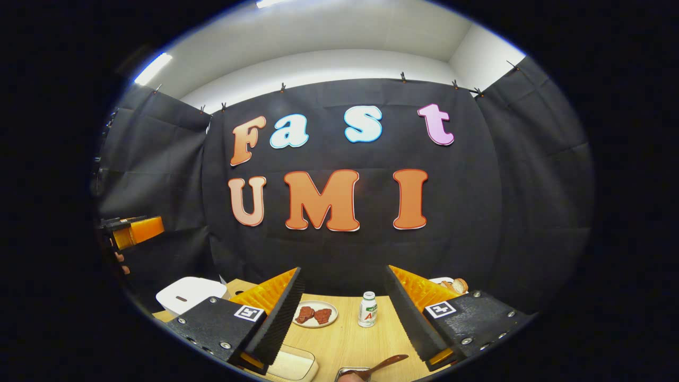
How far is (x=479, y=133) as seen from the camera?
0.679m

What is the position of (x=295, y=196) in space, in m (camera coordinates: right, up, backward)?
(-0.223, -0.006, -0.801)

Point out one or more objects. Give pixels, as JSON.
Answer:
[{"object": "chopstick holder", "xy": [351, 372]}, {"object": "wooden table", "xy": [345, 339]}]

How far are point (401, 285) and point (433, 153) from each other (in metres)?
0.789

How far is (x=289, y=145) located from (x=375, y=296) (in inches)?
39.48

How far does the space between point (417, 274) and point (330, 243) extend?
47.6 centimetres

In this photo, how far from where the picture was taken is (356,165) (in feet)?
2.504

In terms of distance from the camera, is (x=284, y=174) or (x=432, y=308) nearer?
(x=432, y=308)

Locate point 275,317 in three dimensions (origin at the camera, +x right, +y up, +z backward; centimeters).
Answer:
(-3.7, -7.6, -6.6)

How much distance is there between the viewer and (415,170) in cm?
72.0

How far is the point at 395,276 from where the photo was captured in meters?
0.119

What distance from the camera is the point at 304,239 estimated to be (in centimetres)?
79.6

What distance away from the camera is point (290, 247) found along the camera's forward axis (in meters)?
0.810

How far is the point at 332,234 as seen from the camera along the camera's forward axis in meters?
0.773

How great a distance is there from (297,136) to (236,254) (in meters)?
0.923

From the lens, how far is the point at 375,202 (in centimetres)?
74.4

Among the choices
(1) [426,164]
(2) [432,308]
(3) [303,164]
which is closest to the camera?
(2) [432,308]

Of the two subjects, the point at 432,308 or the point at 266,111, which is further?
the point at 266,111
